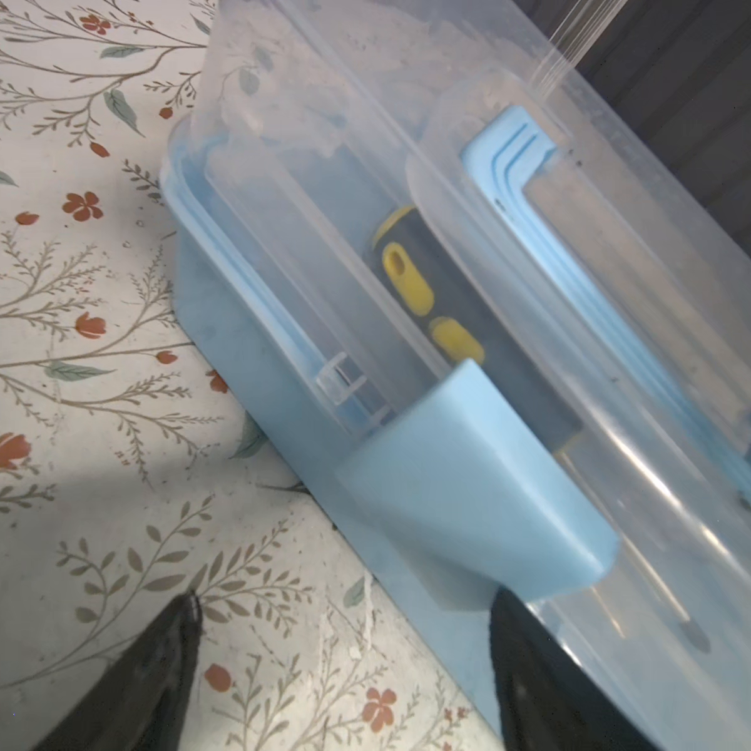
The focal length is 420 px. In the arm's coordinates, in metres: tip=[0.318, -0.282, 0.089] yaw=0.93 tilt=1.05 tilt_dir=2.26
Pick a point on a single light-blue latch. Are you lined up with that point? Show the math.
Single light-blue latch: at (469, 495)
Going straight down, the gripper lands at: (257, 631)
Offset right in the image ≈ 0.020 m
Offset up in the image ≈ 0.021 m
Image right, in the arm's axes = (cos(yaw), sin(yaw)) = (cos(0.93), sin(0.93)) = (0.598, 0.802)
Image up, in the arm's axes = (-sin(yaw), cos(yaw)) = (-0.802, 0.598)
Move = offset right × image right + offset up × image up = 0.020 × (0.598, 0.802) + 0.021 × (-0.802, 0.598) = (-0.005, 0.029) m
Target = tip + move = (0.318, -0.282) + (-0.005, 0.029) = (0.313, -0.253) m
Distance to move = √((-0.005)² + 0.029²) = 0.029 m
Lined up (within 0.02 m)? 0.029 ≥ 0.02, so no
